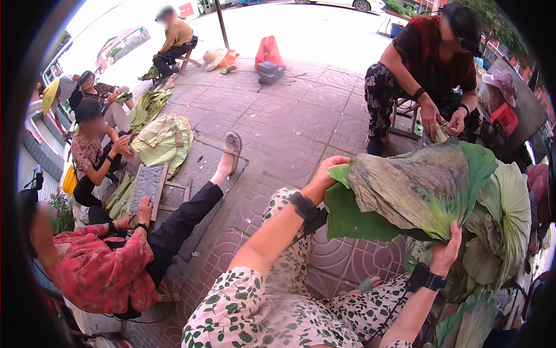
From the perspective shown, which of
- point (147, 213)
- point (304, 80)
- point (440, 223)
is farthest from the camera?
point (304, 80)

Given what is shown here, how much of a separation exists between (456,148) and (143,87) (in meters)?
3.745

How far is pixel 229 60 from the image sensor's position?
62.92 inches

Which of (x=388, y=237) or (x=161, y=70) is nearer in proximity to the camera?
(x=388, y=237)

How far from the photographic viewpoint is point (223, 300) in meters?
0.178

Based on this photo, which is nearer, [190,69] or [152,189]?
[152,189]

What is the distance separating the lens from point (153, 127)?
917 millimetres

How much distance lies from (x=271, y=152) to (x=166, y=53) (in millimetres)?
1964

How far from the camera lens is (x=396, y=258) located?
694mm

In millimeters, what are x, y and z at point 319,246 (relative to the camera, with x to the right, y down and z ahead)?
(123, 273, 725)

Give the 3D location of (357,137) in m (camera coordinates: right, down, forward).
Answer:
(0.410, -0.278, 1.031)

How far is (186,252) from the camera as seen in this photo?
74.1cm

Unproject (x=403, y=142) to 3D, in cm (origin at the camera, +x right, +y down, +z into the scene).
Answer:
(76.5, -27.2, 102.8)

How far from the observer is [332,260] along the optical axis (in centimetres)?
70.1

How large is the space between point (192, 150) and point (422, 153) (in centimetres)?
123.6

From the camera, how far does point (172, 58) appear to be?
4.720ft

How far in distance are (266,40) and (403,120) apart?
4.451 feet

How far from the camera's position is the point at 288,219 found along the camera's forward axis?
34.8 cm

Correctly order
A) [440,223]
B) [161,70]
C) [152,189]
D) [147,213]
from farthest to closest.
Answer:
1. [161,70]
2. [152,189]
3. [147,213]
4. [440,223]

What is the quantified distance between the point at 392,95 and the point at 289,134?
62.2cm

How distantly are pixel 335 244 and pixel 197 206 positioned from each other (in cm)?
61.4

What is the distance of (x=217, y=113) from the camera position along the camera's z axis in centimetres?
119.2

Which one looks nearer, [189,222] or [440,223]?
[440,223]
